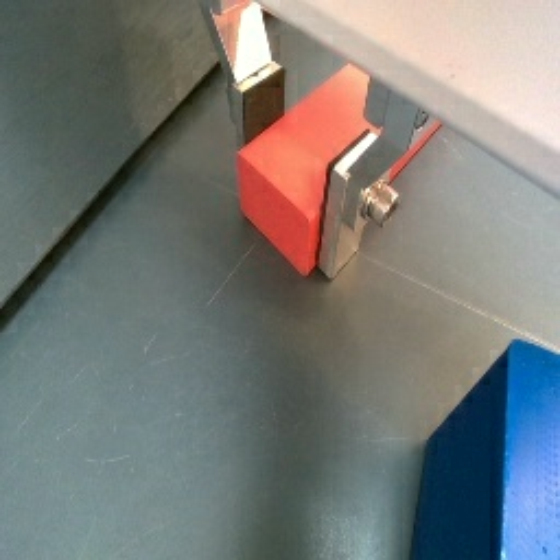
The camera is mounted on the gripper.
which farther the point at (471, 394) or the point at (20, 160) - the point at (20, 160)
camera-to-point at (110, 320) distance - 13.1 cm
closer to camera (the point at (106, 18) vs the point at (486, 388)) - the point at (486, 388)
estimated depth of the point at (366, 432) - 11.1 cm
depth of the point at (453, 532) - 7.0 cm
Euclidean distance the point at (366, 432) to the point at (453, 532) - 4.1 cm
